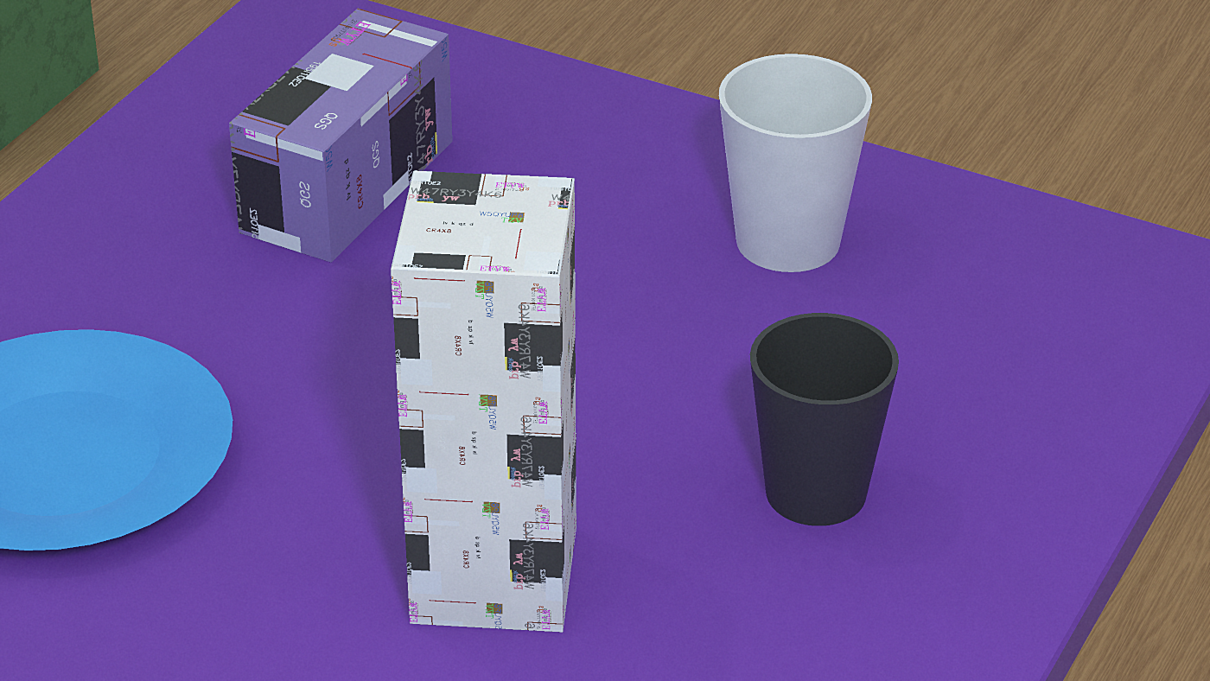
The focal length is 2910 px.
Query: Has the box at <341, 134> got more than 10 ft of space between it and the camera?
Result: No
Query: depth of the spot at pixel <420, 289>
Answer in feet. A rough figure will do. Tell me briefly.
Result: Maybe 4 ft.
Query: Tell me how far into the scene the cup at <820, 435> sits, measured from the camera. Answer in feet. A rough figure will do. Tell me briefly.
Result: Maybe 4 ft.
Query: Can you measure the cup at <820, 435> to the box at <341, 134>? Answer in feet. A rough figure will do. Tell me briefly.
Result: Around 1 ft, point to point.
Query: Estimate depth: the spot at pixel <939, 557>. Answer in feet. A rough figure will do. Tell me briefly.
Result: 5 ft or so.
